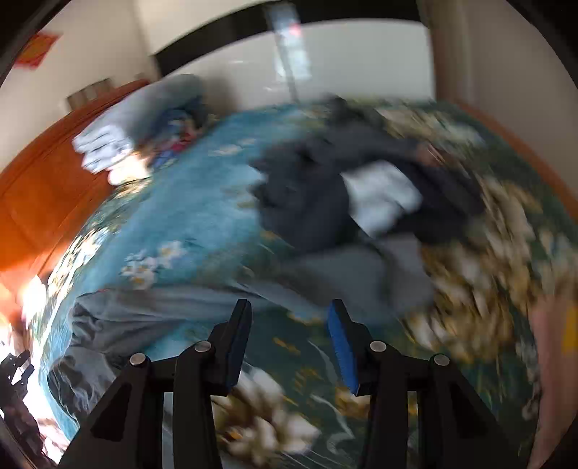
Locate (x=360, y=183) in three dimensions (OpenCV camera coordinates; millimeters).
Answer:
(89, -81, 257)

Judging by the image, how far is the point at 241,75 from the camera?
1248 mm

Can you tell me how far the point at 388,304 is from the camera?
0.229 meters

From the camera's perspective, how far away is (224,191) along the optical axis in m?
0.534

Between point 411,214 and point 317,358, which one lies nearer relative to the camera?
point 317,358

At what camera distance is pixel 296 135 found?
0.684 m

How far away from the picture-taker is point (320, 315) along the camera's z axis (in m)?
0.248

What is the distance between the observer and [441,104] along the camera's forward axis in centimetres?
72.9

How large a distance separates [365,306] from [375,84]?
5.038 feet

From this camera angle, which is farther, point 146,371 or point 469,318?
point 469,318

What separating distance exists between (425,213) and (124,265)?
640mm

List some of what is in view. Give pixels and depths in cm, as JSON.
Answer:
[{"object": "bedspread", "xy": [173, 217], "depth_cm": 53.1}]

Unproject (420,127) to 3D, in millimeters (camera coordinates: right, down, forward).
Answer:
(427, -394, 547)

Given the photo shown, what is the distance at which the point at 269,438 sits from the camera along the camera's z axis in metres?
0.162

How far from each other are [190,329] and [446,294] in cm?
33.9

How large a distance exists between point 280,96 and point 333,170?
146.5 centimetres

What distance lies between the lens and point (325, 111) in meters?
0.840

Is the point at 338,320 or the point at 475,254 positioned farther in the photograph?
the point at 475,254
